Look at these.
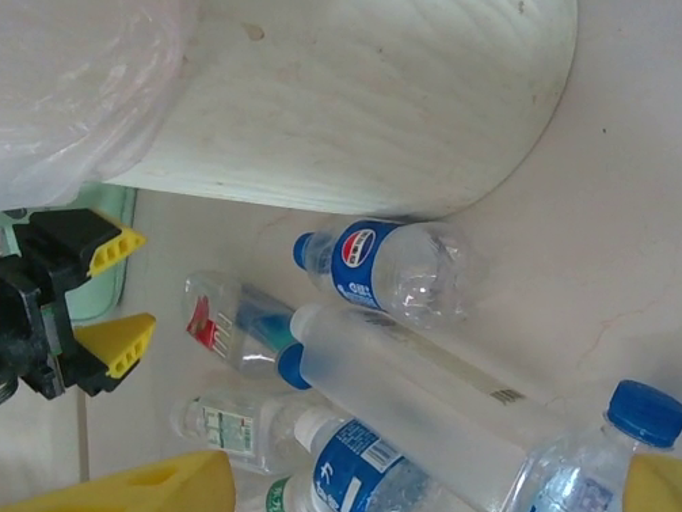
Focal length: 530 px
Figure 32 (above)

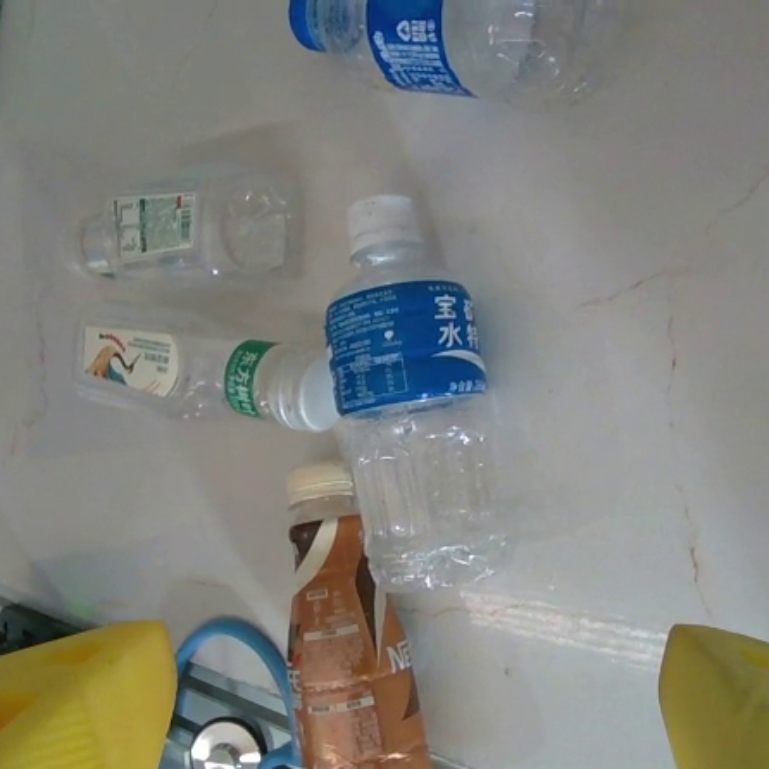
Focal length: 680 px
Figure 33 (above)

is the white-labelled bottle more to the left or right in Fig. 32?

right

